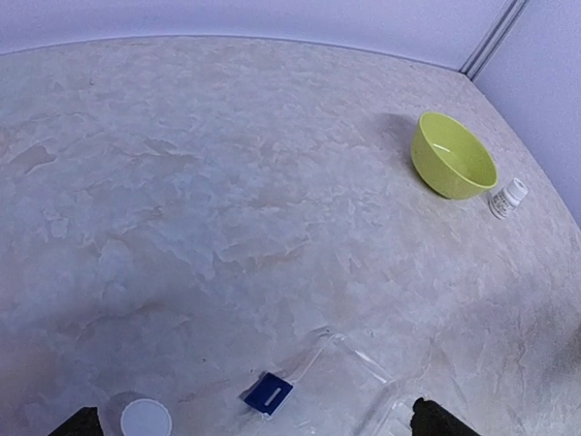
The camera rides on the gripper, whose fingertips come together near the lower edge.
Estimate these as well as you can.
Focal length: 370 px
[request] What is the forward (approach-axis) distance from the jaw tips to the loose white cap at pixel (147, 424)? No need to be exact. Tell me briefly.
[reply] Roughly 6cm ahead of the tips.
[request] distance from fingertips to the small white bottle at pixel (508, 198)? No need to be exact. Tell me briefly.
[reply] About 42cm straight-line.
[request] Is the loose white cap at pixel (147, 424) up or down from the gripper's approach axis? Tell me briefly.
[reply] Move the gripper down.
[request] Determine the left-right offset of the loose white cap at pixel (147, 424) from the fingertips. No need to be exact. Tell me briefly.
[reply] Approximately 6cm left.
